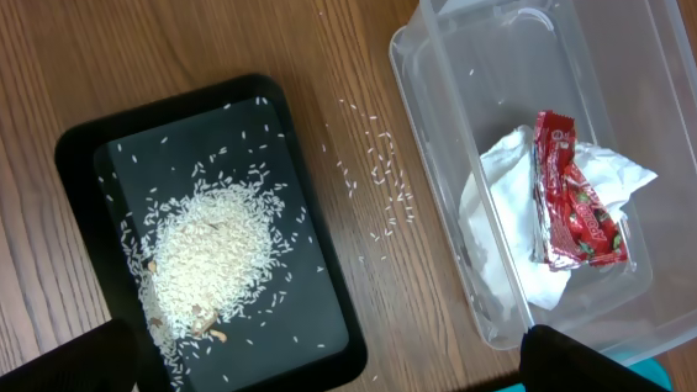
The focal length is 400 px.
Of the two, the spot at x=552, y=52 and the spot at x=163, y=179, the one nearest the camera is the spot at x=163, y=179.
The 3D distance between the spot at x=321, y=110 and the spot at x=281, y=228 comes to 11 centimetres.
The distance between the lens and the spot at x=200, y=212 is 35 centimetres.
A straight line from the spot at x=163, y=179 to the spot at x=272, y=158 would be 10 centimetres long.
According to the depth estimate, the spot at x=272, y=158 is 36 centimetres from the camera.
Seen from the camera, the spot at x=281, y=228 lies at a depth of 36 centimetres.
